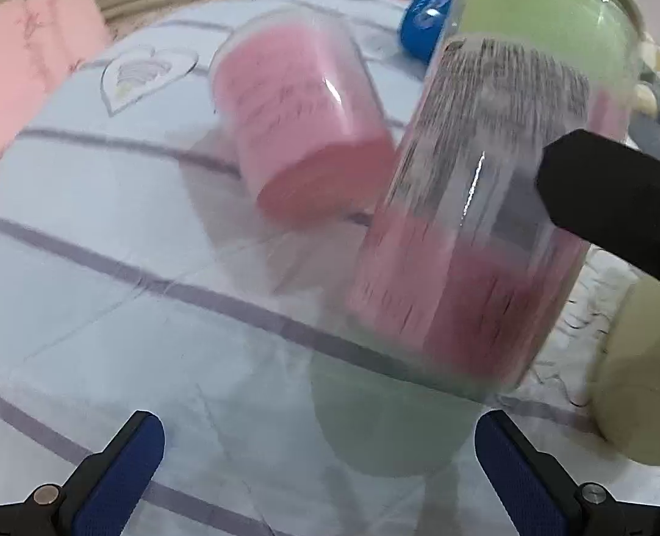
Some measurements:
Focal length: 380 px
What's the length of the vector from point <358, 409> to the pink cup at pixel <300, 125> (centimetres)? 9.2 cm.
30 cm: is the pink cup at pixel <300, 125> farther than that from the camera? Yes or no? No.
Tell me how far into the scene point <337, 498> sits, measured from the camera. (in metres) 0.102 m.
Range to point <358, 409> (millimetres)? 118 mm.
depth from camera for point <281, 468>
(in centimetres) 10.4 cm.
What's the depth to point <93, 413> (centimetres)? 9.9 cm.
